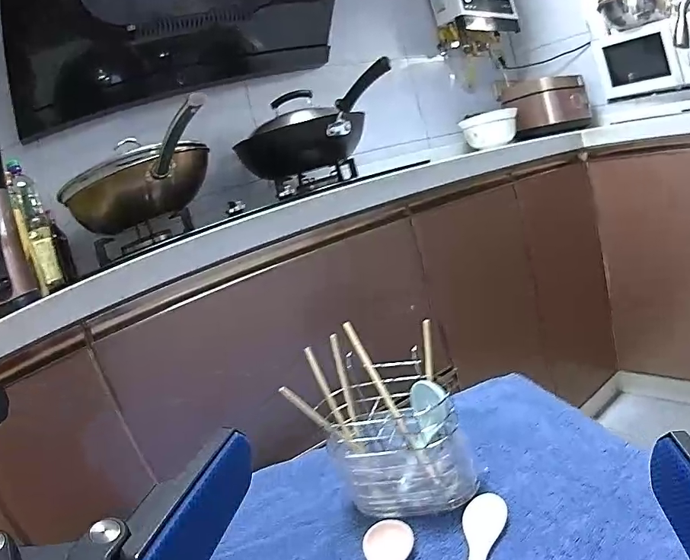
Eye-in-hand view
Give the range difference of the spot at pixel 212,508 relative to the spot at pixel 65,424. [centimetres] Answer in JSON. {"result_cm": -45.3}
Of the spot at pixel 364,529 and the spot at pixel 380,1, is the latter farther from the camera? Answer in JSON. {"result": true}
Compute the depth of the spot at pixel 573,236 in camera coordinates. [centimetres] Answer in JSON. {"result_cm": 105.9}
